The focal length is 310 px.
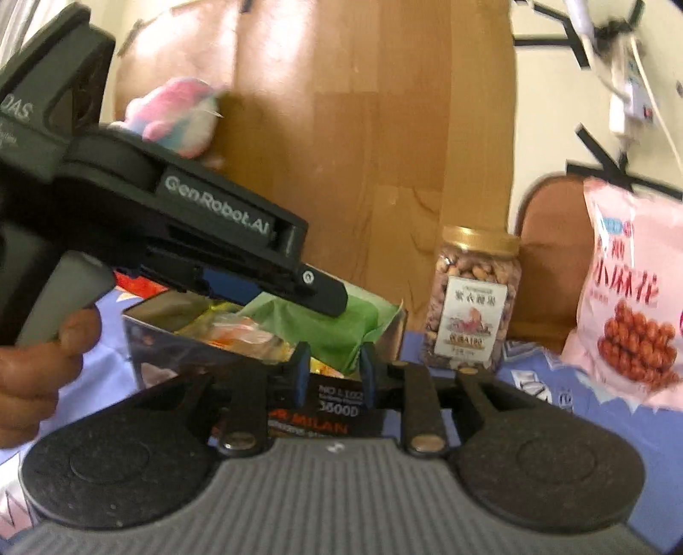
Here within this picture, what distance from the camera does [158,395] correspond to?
69 mm

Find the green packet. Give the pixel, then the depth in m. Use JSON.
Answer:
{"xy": [345, 328], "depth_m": 0.162}

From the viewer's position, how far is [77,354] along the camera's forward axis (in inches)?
3.69

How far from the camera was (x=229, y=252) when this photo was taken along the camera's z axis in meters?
0.097

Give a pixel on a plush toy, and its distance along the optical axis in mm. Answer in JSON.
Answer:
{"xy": [180, 115], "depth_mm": 347}

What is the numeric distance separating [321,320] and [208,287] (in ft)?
0.225

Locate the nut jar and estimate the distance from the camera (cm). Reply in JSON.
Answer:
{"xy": [471, 303], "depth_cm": 29.8}

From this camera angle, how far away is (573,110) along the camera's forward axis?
27.8 centimetres

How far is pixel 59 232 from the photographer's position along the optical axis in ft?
0.266

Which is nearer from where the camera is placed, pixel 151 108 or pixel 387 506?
pixel 387 506

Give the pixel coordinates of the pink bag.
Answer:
(632, 299)

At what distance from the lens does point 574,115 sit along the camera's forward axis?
0.280 meters

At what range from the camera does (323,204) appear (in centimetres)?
43.3

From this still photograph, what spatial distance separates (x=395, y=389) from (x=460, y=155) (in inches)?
13.70

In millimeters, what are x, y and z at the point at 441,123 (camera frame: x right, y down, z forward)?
(136, -186, 344)

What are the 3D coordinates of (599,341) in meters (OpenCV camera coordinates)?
(0.313, 0.079, 0.268)

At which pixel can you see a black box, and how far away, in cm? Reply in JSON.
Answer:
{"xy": [337, 410], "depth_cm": 16.4}

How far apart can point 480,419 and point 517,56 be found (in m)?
0.438

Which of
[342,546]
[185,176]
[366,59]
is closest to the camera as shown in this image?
[342,546]

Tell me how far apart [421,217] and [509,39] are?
0.283 m

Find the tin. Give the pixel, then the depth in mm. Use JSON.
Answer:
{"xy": [142, 337], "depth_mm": 200}

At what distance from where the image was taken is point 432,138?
0.355 m

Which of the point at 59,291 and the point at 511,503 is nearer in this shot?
the point at 511,503
